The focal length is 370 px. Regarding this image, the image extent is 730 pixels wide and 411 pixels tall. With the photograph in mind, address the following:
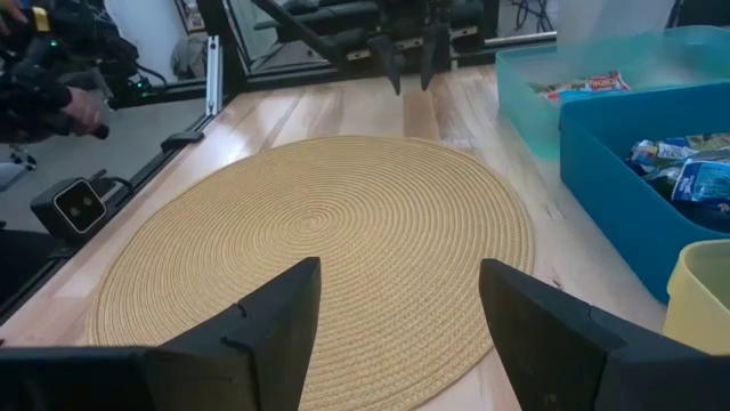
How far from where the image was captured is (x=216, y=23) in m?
0.651

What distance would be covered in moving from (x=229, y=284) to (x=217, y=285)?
0.42 inches

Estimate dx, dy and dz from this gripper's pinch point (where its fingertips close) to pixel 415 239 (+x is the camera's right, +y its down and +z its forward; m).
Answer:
(0.029, 0.007, 0.193)

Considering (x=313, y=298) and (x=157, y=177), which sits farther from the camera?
(x=157, y=177)

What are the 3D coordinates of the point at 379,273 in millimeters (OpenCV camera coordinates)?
(9, 49, 276)

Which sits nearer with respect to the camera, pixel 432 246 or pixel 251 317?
pixel 251 317

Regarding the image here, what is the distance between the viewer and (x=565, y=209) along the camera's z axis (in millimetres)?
310

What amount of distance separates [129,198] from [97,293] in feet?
0.550

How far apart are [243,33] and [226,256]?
1.756 feet

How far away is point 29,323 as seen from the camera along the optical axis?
0.281 metres

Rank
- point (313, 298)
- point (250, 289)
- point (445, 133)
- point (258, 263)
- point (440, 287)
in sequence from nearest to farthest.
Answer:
point (313, 298) < point (440, 287) < point (250, 289) < point (258, 263) < point (445, 133)

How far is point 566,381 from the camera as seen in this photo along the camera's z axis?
6.8 centimetres

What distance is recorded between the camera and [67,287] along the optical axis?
310 mm

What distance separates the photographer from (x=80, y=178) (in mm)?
366

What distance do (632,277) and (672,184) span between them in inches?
3.94

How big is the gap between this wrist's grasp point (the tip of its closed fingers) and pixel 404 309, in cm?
14.6

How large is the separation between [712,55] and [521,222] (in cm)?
38.1

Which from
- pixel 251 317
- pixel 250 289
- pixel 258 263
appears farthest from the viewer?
pixel 258 263

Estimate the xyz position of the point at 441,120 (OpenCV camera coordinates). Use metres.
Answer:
(0.099, -0.116, 0.493)

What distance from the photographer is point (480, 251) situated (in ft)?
0.922

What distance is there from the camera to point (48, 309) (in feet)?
0.956

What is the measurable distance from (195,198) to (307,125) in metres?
0.201

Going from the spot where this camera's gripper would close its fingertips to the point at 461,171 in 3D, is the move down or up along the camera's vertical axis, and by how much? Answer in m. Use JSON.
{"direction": "up", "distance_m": 0.055}

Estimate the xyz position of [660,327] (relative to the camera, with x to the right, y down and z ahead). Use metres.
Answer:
(0.170, 0.069, 0.212)

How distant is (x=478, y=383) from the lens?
0.199 meters

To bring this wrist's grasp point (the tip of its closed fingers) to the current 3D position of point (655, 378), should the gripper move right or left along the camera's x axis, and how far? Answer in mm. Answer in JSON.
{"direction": "right", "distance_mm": 28}

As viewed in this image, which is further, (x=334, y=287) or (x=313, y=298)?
(x=334, y=287)
